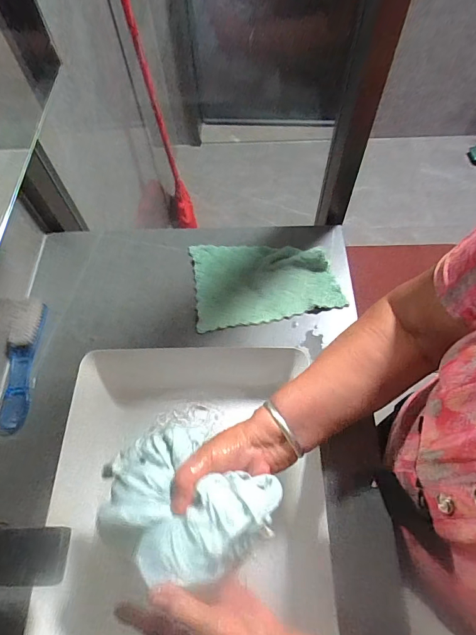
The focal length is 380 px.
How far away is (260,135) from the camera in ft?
5.31

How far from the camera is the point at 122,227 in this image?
0.66 metres

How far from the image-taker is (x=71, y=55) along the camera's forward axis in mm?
762

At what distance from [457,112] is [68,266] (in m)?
1.36

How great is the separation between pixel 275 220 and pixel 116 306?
43.75 inches

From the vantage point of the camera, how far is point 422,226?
1.42m

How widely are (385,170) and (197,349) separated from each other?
4.042 feet

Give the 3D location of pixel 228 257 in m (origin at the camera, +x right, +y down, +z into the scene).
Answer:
(-0.016, -0.097, 0.619)

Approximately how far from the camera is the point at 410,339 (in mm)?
403

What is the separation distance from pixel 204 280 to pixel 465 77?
1.17 m

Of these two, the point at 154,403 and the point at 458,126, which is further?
the point at 458,126

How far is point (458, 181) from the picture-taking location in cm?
140.0

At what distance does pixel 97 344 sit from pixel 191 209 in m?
1.05

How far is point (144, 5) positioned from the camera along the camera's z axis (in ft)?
3.71

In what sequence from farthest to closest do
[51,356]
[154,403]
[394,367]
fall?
[154,403] → [51,356] → [394,367]

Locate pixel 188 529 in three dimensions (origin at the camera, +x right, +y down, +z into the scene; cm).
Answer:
(-4.6, 19.7, 35.7)

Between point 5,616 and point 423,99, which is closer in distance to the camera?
point 5,616

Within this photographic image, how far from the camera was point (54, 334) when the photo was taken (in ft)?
1.88

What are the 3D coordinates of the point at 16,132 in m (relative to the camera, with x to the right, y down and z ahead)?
(-0.965, -0.801, 1.670)

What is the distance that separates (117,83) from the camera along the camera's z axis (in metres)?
1.04

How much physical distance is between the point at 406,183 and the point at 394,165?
0.09 metres

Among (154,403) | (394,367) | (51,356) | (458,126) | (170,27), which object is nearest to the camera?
(394,367)

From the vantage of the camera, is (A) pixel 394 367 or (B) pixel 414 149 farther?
(B) pixel 414 149
